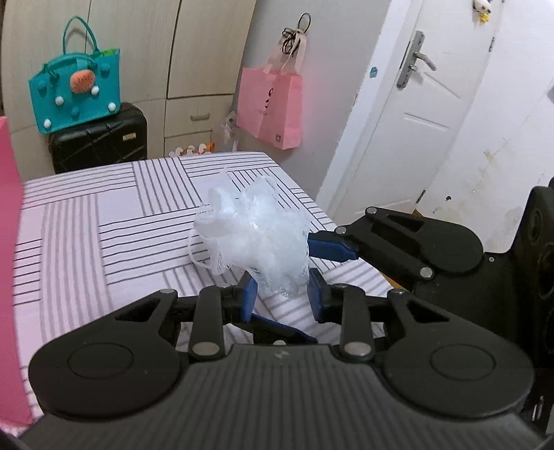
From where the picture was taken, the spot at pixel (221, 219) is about fifteen centimetres away.
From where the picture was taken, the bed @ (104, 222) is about twenty-three centimetres away.
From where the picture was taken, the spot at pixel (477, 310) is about nine centimetres away.
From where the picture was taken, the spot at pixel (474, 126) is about one hundred ten centimetres away.
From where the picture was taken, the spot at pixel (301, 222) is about sixteen centimetres away.
